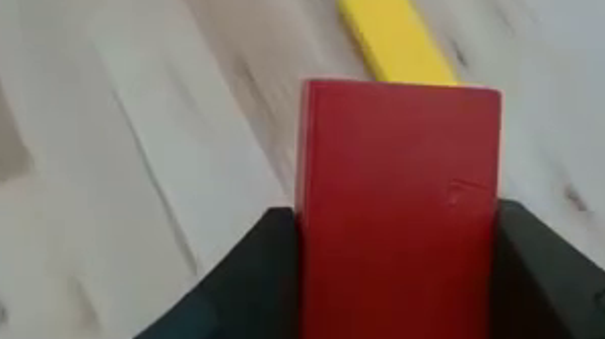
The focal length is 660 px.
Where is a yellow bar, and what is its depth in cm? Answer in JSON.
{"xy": [394, 31], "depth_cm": 27.2}
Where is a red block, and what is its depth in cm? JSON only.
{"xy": [394, 273], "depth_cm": 9.2}
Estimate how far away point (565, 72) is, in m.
0.279
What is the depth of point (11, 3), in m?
0.305
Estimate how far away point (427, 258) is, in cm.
9.3
